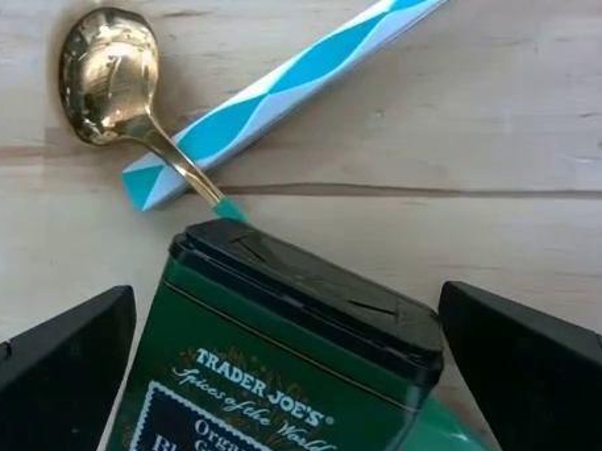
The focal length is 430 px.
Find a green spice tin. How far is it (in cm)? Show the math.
Location: (279, 363)
Opposite edges: (143, 334), (414, 420)
Size in the image = √((414 - 143)² + (420 - 334)²) = 284 px
True size ≈ 5.5 cm
Distance = focal length × true size / size in the image = 430 × 5.5 / 284 = 8.3 cm
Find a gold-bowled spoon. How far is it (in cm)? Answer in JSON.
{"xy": [108, 73], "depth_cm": 12.7}
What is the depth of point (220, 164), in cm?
12.3
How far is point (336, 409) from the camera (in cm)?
7.8
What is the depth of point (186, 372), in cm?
8.7
